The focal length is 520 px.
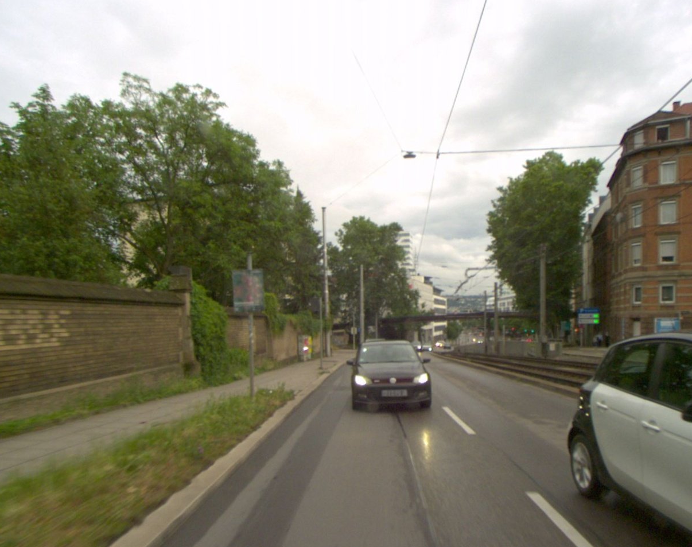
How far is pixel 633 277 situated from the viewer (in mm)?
45103

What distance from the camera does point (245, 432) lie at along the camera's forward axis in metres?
7.88

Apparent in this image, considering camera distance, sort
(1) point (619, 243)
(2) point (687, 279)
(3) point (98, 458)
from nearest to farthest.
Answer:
(3) point (98, 458) < (2) point (687, 279) < (1) point (619, 243)

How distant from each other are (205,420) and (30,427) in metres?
2.75

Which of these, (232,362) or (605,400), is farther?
(232,362)

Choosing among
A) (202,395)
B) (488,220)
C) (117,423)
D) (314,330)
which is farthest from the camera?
(488,220)

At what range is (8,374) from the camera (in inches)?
317

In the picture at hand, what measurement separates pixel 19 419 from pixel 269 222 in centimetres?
2044

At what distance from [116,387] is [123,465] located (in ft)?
17.8

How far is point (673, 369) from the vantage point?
467cm

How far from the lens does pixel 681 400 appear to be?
4533 mm

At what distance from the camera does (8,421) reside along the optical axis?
7902mm

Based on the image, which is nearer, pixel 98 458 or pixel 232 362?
pixel 98 458

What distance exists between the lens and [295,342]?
2801cm

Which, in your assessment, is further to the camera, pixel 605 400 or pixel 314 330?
pixel 314 330

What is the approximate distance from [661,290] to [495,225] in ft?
76.8

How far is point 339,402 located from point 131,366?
16.0 feet

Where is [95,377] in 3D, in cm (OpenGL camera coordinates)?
(-484, -207, -1024)

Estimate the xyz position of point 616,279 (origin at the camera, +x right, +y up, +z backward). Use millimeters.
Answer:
(27922, -752, -52675)

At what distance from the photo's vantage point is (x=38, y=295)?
29.2 ft

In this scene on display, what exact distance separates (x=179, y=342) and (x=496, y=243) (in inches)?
2206

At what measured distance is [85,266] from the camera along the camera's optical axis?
22.4 m

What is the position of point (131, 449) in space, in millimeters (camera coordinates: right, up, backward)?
(-2604, -2160, -6273)
